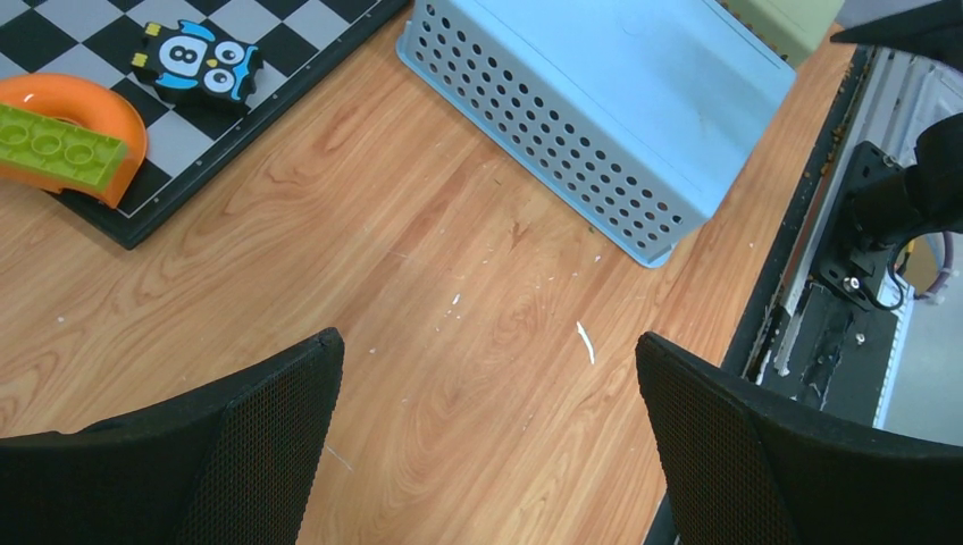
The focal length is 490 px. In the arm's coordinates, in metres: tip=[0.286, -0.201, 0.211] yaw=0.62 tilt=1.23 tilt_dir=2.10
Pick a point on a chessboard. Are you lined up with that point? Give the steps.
Chessboard: pixel (65, 36)
Spot straight below the gripper: (416, 401)
Offset right in the image ≈ -0.249 m
Offset up in the image ≈ 0.217 m
Image right, in the arm's axes = (cos(yaw), sin(yaw)) = (cos(0.62), sin(0.62)) = (0.814, 0.581)
Image up, in the arm's axes = (-sin(yaw), cos(yaw)) = (-0.581, 0.814)
Move = offset right · image right + offset up · image up = -0.249 · (0.814, 0.581) + 0.217 · (-0.581, 0.814) = (-0.329, 0.032) m
Target = tip + move = (0.286, -0.201) + (-0.329, 0.032) = (-0.043, -0.169) m
Length of the move = √((-0.329)² + 0.032²) = 0.331 m
Lined up (within 0.02 m)? 0.331 ≥ 0.02, so no
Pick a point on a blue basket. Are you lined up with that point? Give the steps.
Blue basket: pixel (627, 91)
Spot straight below the gripper: (416, 401)
Offset right in the image ≈ 0.127 m
Offset up in the image ≈ 0.215 m
Image right, in the arm's axes = (cos(yaw), sin(yaw)) = (cos(0.62), sin(0.62)) = (0.814, 0.581)
Image up, in the arm's axes = (-sin(yaw), cos(yaw)) = (-0.581, 0.814)
Move = offset right · image right + offset up · image up = 0.127 · (0.814, 0.581) + 0.215 · (-0.581, 0.814) = (-0.022, 0.249) m
Target = tip + move = (0.286, -0.201) + (-0.022, 0.249) = (0.264, 0.048) m
Length of the move = √((-0.022)² + 0.249²) = 0.250 m
Lined up (within 0.02 m)? 0.250 ≥ 0.02, so no
